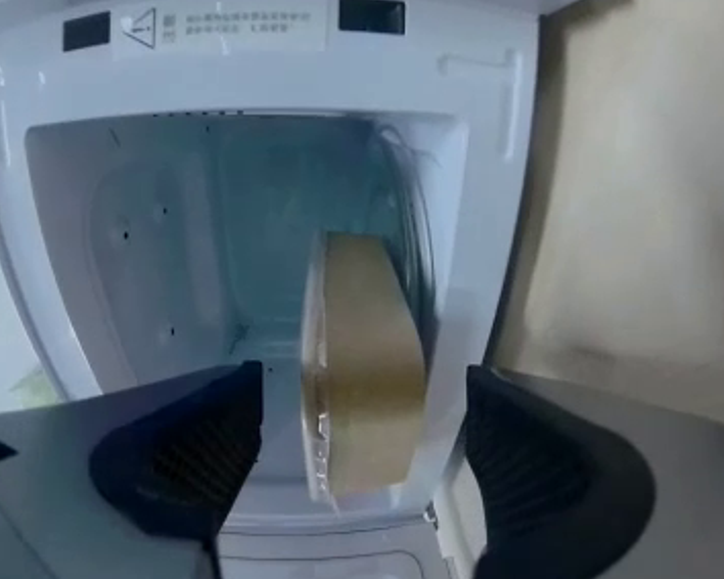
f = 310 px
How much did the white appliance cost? Can't tell from the photo
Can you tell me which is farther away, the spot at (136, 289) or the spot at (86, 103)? the spot at (136, 289)
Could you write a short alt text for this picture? An open gripper reaches toward a tan container with a clear lid standing on its side in a white compartment.
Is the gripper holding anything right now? No, its jaws are open
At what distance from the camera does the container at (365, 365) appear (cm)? 12.2 cm
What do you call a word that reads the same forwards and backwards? A palindrome
